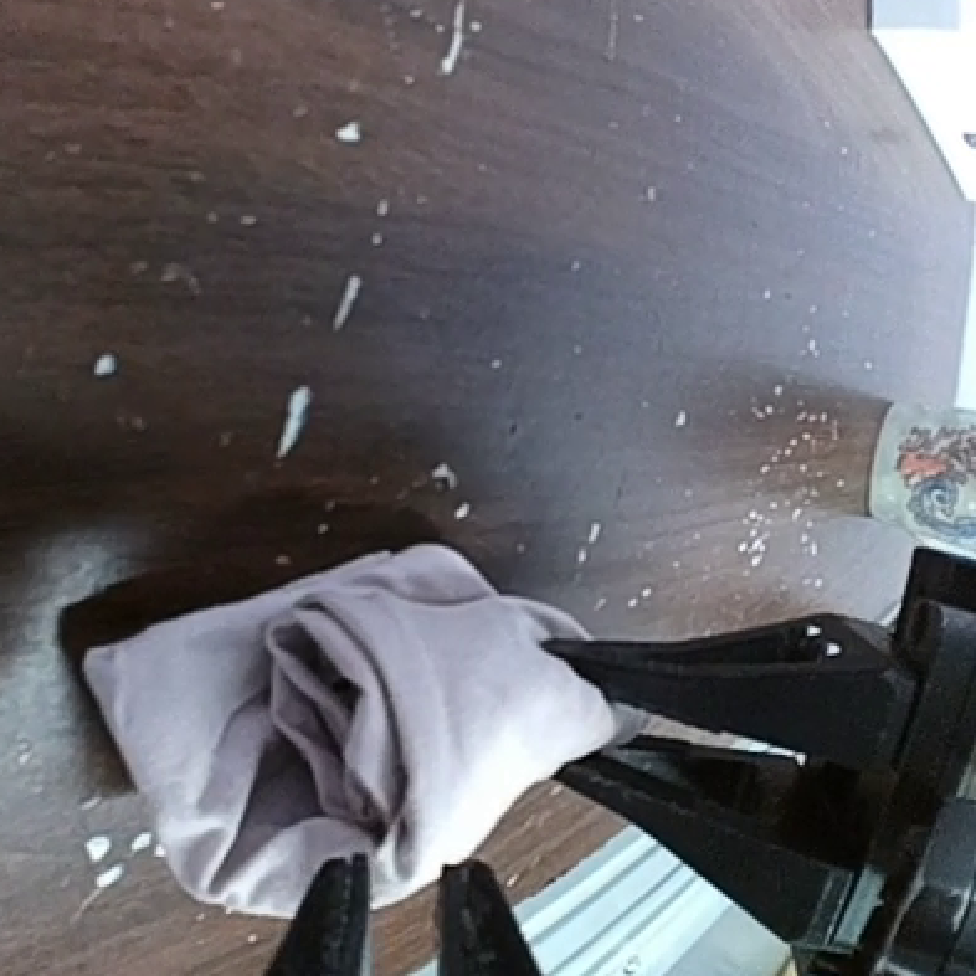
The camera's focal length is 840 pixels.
how far is the underwear at (331, 751) away from the gripper tips
Give it in inches. Answer in JSON.
Answer: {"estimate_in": 1.3}
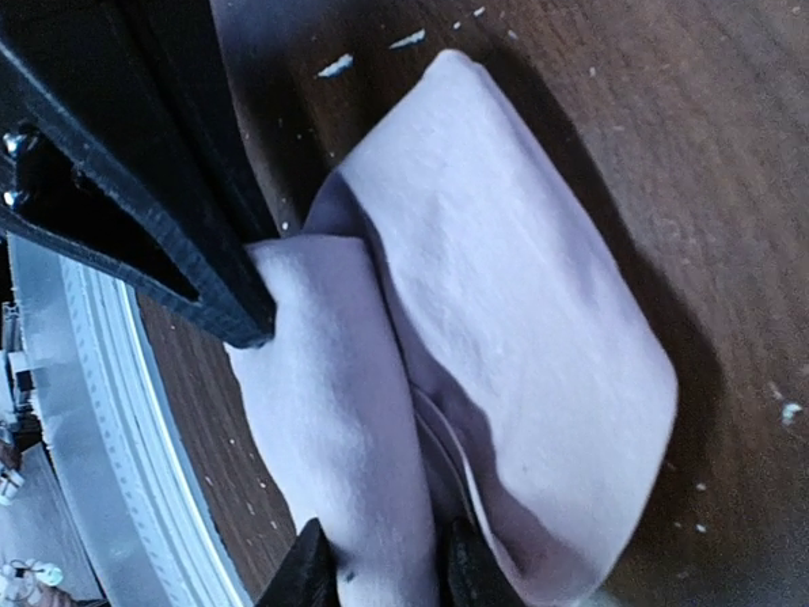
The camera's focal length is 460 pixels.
how far is the underwear at (524, 308) away from the gripper tips
Give it in inches. Answer in JSON.
Answer: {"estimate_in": 2.3}
